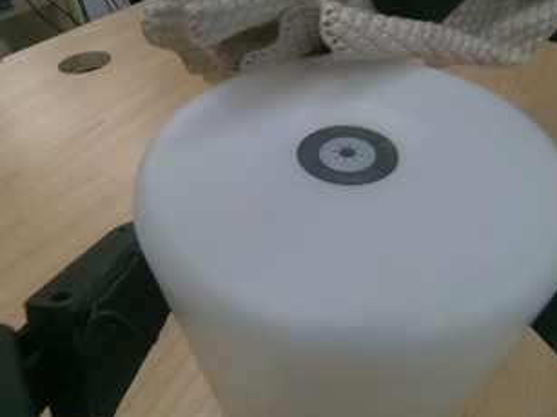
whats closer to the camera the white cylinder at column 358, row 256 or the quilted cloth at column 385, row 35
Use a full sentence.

Weighing the white cylinder at column 358, row 256 against the quilted cloth at column 385, row 35 for camera distance, the nearer is the white cylinder.

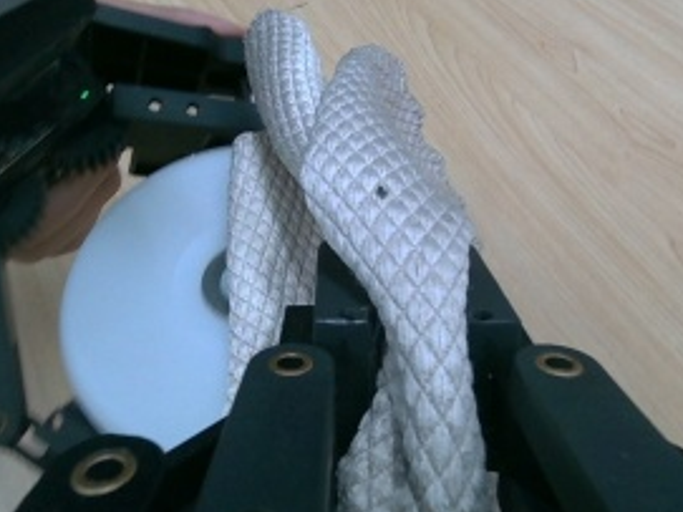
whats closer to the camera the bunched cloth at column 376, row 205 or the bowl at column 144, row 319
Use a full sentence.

Weighing the bunched cloth at column 376, row 205 against the bowl at column 144, row 319 for camera distance, the nearer is the bunched cloth.

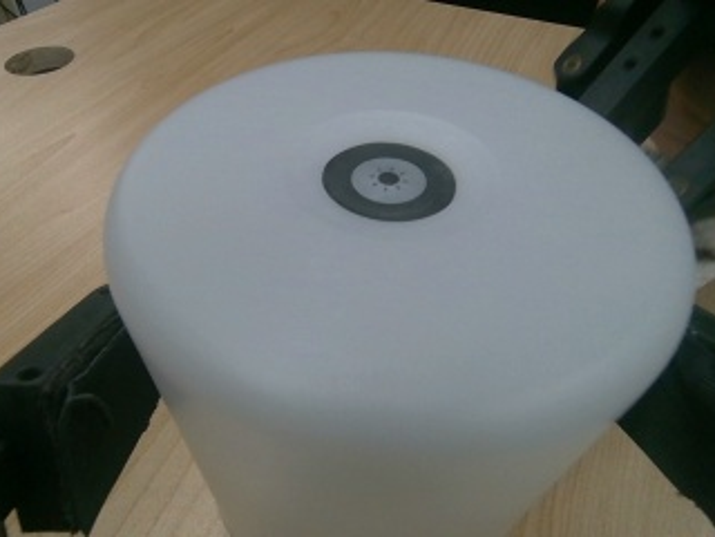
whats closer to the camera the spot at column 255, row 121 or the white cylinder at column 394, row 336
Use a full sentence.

Weighing the spot at column 255, row 121 against the white cylinder at column 394, row 336 for camera distance, the nearer is the white cylinder at column 394, row 336.

